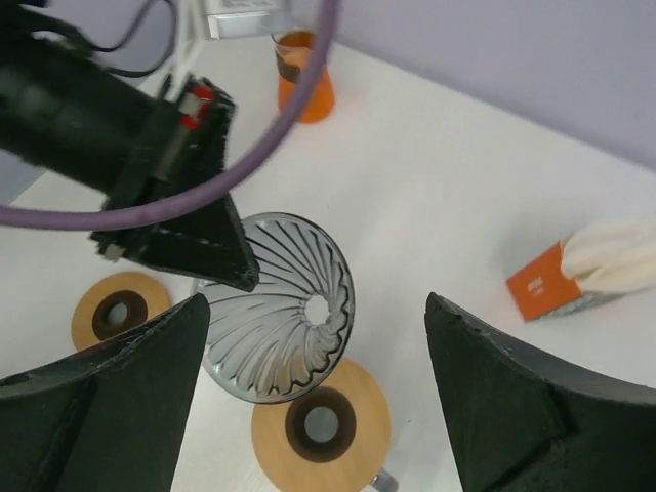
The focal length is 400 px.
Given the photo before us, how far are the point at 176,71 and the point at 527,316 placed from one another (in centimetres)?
44.4

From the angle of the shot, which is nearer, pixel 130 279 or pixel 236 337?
pixel 236 337

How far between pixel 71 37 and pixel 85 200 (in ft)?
1.511

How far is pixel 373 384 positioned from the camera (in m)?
0.356

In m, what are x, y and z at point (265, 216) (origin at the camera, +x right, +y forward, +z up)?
(-0.038, 0.248, 0.020)

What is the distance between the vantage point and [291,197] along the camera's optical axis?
565 mm

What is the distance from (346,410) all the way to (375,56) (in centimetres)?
57.4

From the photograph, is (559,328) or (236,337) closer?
(236,337)

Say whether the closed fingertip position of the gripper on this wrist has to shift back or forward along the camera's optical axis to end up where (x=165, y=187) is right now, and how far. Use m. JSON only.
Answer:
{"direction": "forward", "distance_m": 0.047}

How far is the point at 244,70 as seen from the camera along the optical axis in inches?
26.57

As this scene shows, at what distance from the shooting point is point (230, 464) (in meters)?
0.427

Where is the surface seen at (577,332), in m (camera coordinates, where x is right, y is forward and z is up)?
(0.295, 0.470, -0.098)

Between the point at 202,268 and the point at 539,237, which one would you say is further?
the point at 539,237

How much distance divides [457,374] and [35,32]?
223 millimetres

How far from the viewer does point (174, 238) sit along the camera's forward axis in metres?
0.222

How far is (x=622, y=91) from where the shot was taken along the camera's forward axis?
0.502 m

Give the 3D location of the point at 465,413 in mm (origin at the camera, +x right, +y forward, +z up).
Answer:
(38, 109, -45)

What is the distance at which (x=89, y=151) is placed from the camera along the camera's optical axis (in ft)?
0.597

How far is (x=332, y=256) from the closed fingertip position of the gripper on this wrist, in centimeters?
9.2

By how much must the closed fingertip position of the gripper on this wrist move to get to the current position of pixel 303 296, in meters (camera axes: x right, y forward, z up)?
(-0.013, 0.129, -0.012)

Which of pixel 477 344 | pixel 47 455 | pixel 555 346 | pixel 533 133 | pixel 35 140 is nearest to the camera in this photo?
pixel 47 455

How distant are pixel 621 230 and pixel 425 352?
0.233 metres

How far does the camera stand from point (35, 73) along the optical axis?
16.8 cm

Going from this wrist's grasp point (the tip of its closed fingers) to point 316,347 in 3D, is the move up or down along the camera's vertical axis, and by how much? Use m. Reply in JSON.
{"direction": "down", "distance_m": 0.042}

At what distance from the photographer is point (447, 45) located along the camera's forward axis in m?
0.588

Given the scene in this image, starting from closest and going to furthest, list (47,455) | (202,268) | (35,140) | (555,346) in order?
(47,455), (35,140), (202,268), (555,346)

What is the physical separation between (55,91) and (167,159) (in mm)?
52
